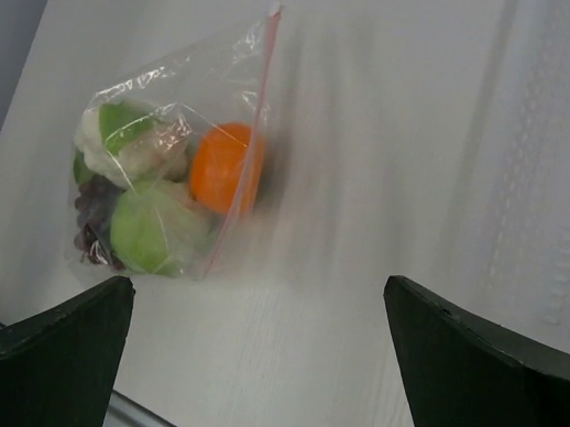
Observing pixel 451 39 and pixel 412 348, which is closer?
pixel 412 348

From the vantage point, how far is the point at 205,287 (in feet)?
1.413

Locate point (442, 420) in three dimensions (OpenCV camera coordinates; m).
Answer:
(0.038, 0.050, 0.103)

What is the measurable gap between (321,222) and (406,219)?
7.5cm

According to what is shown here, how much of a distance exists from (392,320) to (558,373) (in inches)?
2.90

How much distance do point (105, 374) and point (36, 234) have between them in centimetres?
55.0

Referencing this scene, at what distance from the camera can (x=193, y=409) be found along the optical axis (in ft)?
1.315

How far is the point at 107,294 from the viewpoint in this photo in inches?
4.76

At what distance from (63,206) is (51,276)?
96 millimetres

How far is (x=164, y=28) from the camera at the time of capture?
1.857ft

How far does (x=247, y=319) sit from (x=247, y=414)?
0.271ft

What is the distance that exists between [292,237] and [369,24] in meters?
0.218

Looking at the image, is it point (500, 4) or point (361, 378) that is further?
point (500, 4)

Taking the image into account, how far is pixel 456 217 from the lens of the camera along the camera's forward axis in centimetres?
34.0

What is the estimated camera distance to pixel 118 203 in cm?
39.4

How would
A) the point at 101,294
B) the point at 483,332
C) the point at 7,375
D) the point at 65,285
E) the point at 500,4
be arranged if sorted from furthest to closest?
the point at 65,285 → the point at 500,4 → the point at 101,294 → the point at 483,332 → the point at 7,375

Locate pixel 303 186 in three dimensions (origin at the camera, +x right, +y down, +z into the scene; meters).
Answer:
(0.017, -0.025, 0.409)

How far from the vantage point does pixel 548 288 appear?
299 mm

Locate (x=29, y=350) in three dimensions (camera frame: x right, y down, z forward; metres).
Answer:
(-0.050, 0.027, 0.081)

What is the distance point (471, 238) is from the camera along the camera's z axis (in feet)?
1.086

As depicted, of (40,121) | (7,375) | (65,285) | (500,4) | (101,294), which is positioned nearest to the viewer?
(7,375)

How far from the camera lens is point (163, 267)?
0.369 metres

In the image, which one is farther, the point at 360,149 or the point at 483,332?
the point at 360,149
